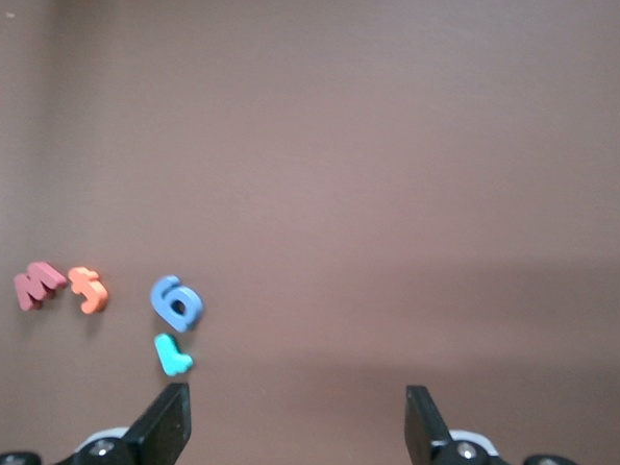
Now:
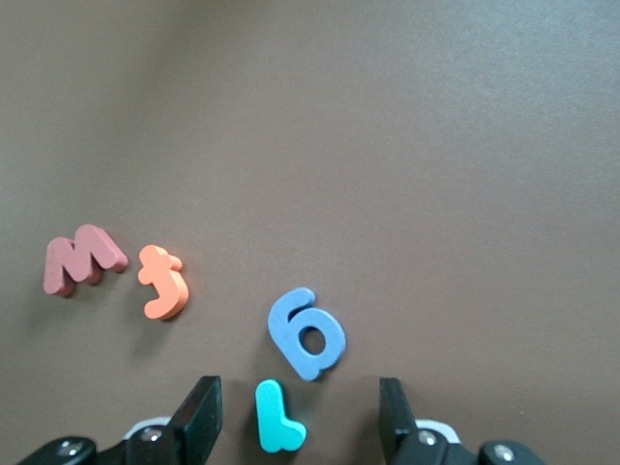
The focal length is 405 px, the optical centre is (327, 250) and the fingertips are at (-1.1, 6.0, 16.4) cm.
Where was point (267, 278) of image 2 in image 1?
[150, 273]
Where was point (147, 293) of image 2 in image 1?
[80, 298]
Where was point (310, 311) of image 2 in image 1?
[174, 291]
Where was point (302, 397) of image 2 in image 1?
[185, 340]
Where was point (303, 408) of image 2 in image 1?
[187, 346]
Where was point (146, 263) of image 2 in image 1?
[74, 280]
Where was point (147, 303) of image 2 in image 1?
[82, 305]
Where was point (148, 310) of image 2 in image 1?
[84, 308]
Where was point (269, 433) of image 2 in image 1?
[167, 365]
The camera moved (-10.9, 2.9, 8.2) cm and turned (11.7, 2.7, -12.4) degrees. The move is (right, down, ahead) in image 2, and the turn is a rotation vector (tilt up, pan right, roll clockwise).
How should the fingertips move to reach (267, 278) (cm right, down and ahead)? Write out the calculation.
Same point in image 1: (150, 273)
Lens distortion: small
Corrected for the turn = (150, 273) rotated by (-11.7, -2.7, 12.4) degrees = (112, 316)
Shift in x = 112 − 267 = -155 px
Pixels from centre = 112 − 327 = -215 px
Depth = (focal length × move right − pixels from centre × move ahead) / shift = (405 × (-10.9) − (-215) × 8.2) / (-155) = (-4414.5 − (-1763)) / (-155) = -2651.5 / (-155) = 17.1 cm
Right of the camera = (x − centre x) × depth / focal length = (267 − 327) × 17.1 / 405 = -2.5 cm
Down from the camera = (y − centre y) × depth / focal length = (278 − 250) × 17.1 / 405 = 1.2 cm
Offset = (right, down, depth) − fingertips = (-2.5, 1.2, 17.1) − (-1.1, 6.0, 16.4) = (-1.4, -4.8, 0.7) cm
If I closed now, would that point be between the fingertips? no
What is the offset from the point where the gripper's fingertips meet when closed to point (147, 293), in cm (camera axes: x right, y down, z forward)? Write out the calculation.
Same point in image 1: (80, 298)
Lens distortion: small
Corrected for the turn = (80, 298) rotated by (-11.7, -2.7, 12.4) degrees = (30, 326)
Shift in x = 30 − 147 = -117 px
Pixels from centre = 30 − 327 = -297 px
Depth = (focal length × move right − pixels from centre × move ahead) / shift = (405 × (-10.9) − (-297) × 8.2) / (-117) = (-4414.5 − (-2435.4)) / (-117) = -1979.1 / (-117) = 16.9 cm
Right of the camera = (x − centre x) × depth / focal length = (147 − 327) × 16.9 / 405 = -7.5 cm
Down from the camera = (y − centre y) × depth / focal length = (293 − 250) × 16.9 / 405 = 1.8 cm
Offset = (right, down, depth) − fingertips = (-7.5, 1.8, 16.9) − (-1.1, 6.0, 16.4) = (-6.4, -4.2, 0.5) cm
If I closed now, would that point be between the fingertips? no
